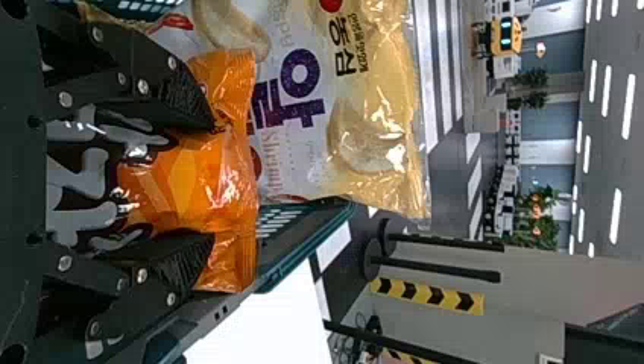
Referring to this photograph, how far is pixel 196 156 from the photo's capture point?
0.656 ft

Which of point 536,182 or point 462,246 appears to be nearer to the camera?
point 462,246

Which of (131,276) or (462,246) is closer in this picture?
(131,276)

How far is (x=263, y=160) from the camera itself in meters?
0.31

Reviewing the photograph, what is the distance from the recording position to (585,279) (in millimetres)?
2140

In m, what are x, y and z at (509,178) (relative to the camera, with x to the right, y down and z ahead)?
(5.593, -0.068, 9.780)

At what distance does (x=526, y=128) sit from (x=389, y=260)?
9133mm

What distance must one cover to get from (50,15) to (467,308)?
98.42 inches

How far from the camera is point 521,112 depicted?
30.338ft

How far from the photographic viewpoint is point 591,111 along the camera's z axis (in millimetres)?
8380

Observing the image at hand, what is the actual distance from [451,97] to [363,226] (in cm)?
342.9

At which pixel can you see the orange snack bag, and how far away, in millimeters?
[228, 182], 219 millimeters

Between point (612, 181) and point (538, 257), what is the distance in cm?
659.3

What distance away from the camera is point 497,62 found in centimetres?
759.3

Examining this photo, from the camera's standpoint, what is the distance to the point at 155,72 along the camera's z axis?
0.17 metres

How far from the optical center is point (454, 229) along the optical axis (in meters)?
5.23

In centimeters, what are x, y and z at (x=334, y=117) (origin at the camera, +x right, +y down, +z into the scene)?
(1.1, -5.3, 27.5)
